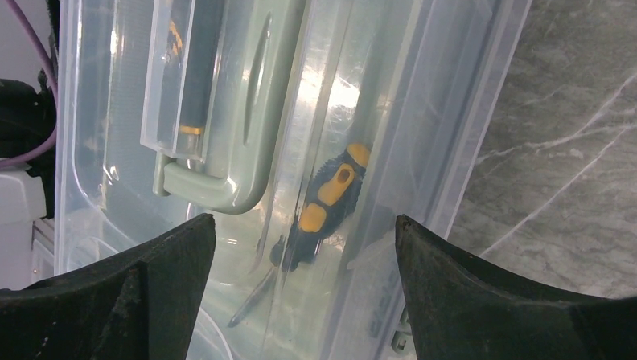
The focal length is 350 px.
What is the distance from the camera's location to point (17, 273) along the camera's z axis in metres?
0.679

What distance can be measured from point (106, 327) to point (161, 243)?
0.033 meters

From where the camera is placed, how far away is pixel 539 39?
26.0 centimetres

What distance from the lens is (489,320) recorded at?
66 mm

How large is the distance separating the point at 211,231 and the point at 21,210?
312mm

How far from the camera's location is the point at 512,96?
0.895 feet

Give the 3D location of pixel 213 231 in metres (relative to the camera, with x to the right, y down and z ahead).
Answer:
(-0.044, 0.022, 0.147)

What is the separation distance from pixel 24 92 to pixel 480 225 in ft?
1.403

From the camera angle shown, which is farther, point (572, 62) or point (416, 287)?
point (572, 62)

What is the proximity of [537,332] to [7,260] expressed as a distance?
88.0 centimetres

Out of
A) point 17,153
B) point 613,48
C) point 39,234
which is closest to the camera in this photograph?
point 613,48

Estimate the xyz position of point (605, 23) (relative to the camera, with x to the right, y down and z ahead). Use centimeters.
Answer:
(20.0, -10.9, 24.1)

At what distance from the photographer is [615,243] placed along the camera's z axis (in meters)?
0.255

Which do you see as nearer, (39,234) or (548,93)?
(548,93)

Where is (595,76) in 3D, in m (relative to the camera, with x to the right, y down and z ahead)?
(0.198, -0.074, 0.247)

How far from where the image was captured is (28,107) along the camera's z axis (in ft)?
1.046

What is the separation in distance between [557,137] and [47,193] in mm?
466

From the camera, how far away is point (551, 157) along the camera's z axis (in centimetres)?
26.6

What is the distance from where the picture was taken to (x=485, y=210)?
0.293 metres

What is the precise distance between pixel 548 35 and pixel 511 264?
18.1cm

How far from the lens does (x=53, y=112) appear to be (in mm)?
339

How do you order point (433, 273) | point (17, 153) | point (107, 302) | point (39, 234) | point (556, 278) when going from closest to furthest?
point (107, 302) → point (433, 273) → point (556, 278) → point (17, 153) → point (39, 234)

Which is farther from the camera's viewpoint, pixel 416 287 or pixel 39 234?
pixel 39 234
